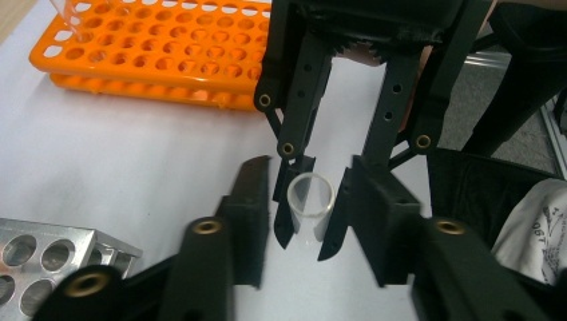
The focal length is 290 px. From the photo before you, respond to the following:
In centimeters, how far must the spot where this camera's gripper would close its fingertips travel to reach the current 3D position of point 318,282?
15.8

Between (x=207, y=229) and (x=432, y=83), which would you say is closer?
(x=207, y=229)

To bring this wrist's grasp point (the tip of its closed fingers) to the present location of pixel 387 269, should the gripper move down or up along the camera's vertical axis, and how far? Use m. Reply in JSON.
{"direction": "down", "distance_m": 0.022}

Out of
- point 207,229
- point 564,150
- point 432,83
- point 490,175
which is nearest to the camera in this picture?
point 207,229

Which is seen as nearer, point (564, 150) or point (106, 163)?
point (106, 163)

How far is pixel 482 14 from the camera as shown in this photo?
9.5cm

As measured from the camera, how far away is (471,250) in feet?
0.203

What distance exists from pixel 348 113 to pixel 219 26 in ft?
0.551

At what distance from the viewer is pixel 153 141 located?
0.294m

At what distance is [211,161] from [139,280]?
8.92 inches

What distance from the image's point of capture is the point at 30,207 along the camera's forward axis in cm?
25.9

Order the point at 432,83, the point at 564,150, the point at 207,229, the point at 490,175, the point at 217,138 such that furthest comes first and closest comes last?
the point at 564,150 > the point at 490,175 > the point at 217,138 > the point at 432,83 > the point at 207,229

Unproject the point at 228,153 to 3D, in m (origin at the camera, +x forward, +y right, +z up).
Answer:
(0.290, -0.056, 0.008)

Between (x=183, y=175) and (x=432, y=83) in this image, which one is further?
(x=183, y=175)

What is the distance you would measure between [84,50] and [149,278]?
305mm

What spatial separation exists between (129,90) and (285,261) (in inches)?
9.11

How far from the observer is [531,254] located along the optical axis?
1.036 ft

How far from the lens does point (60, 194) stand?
26.5 centimetres

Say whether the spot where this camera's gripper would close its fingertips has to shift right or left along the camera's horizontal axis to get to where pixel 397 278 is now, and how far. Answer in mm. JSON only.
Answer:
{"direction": "right", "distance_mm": 21}

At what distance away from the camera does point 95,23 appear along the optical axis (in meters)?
0.305

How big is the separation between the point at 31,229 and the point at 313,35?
20.3 centimetres

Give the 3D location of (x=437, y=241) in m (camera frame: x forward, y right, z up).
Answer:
(0.065, 0.035, -0.018)

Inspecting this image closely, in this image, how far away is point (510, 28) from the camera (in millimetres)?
319

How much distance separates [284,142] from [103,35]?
27.3 centimetres

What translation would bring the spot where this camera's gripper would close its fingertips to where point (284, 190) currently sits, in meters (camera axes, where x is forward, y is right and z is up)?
(0.017, -0.009, -0.006)

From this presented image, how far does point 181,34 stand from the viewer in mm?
307

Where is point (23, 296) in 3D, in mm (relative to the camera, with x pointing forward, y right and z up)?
(162, -146, -76)
